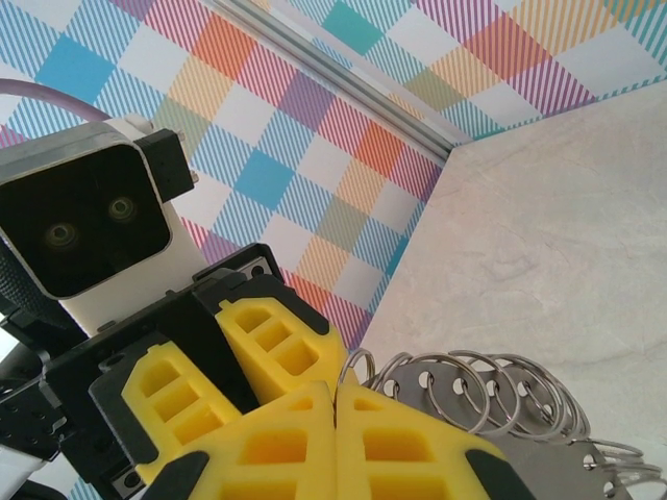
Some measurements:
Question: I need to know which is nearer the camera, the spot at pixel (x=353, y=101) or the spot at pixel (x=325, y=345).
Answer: spot at pixel (x=325, y=345)

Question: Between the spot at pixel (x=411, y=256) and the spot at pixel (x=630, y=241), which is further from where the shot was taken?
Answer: spot at pixel (x=411, y=256)

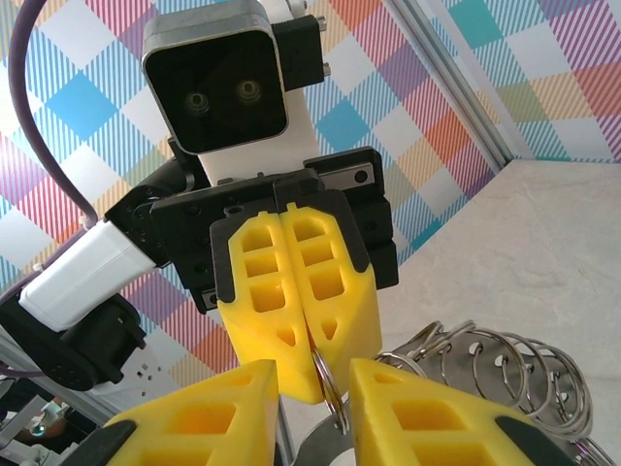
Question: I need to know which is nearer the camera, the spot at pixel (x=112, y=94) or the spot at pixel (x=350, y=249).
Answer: spot at pixel (x=350, y=249)

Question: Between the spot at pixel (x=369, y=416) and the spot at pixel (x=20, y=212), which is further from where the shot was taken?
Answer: spot at pixel (x=20, y=212)

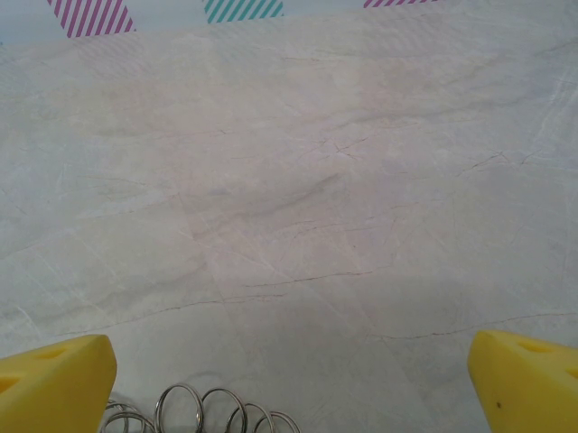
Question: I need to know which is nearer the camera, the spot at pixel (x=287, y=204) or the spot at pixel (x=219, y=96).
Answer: spot at pixel (x=287, y=204)

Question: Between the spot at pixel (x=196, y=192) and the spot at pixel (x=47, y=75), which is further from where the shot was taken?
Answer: spot at pixel (x=47, y=75)

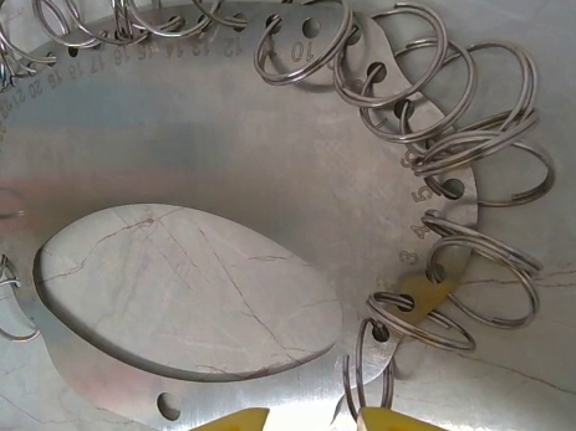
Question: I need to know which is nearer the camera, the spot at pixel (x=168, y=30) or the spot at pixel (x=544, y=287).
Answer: spot at pixel (x=544, y=287)

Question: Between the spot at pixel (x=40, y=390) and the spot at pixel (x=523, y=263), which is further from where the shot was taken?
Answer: spot at pixel (x=40, y=390)

